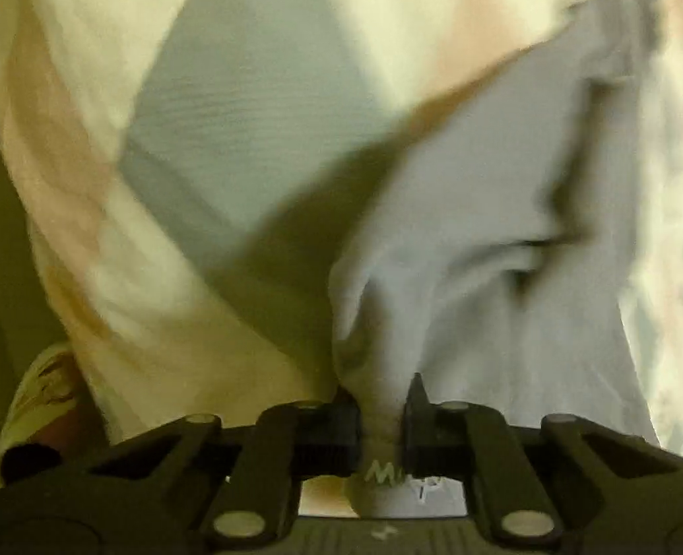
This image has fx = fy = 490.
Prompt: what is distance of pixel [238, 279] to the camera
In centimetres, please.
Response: 16.5 cm

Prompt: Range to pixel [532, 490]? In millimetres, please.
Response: 68 mm

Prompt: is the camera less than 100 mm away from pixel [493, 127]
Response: No

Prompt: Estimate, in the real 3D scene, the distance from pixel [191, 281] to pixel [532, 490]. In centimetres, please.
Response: 12.7 cm

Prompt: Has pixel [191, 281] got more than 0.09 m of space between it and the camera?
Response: Yes

